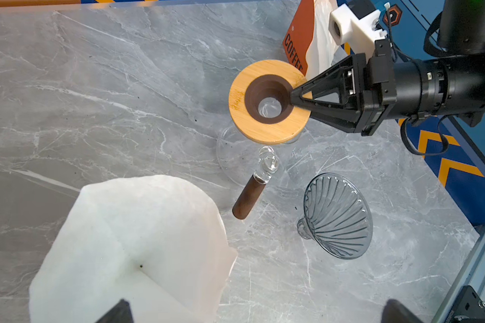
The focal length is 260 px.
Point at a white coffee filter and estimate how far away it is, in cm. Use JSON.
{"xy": [131, 246], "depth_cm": 20.9}
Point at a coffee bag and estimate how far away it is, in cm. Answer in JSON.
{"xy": [297, 34], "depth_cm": 52.8}
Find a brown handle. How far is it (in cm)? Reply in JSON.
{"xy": [250, 197], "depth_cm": 31.5}
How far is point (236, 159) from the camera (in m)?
0.414
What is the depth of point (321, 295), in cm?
37.4
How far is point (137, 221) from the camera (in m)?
0.194
